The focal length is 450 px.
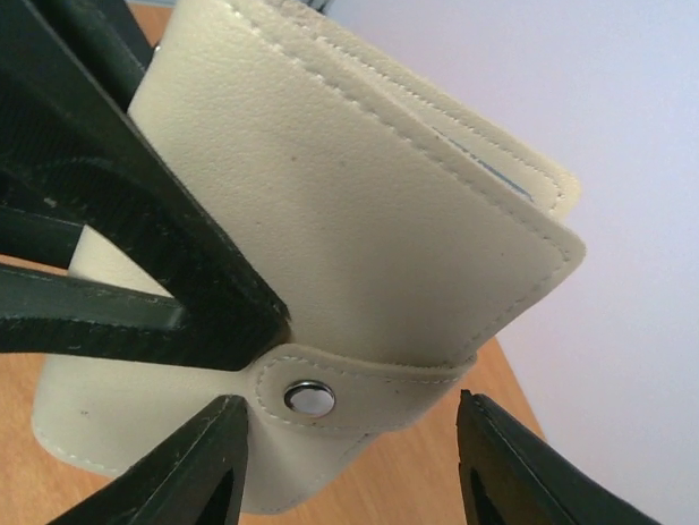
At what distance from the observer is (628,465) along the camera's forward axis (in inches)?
22.11

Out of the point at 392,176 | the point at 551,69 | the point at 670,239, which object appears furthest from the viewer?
the point at 551,69

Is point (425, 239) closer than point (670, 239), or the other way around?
point (425, 239)

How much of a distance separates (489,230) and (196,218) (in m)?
0.045

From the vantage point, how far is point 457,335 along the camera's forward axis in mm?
83

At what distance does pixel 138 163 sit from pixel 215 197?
12 mm

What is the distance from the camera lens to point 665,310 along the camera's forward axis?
489 millimetres

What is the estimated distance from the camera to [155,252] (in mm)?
64

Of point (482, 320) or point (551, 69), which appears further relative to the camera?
point (551, 69)

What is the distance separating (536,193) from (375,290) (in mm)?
36

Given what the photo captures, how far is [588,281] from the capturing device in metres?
0.542

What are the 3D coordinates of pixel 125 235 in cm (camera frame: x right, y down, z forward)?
(-3.1, -0.4, 6.2)

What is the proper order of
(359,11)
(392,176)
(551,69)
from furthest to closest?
(359,11) → (551,69) → (392,176)

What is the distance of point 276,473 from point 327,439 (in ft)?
0.055

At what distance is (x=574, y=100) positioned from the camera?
0.503 meters

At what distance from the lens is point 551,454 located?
0.064 m

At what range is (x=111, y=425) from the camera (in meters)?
0.093

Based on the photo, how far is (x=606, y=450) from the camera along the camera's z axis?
576 mm

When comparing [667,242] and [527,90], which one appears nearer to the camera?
[667,242]

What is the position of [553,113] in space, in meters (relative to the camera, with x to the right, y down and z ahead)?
(0.242, -0.176, 0.523)

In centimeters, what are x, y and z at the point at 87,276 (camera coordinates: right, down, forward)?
(-4.3, 0.2, 7.3)

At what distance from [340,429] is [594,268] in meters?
0.530

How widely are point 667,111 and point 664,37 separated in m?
0.070
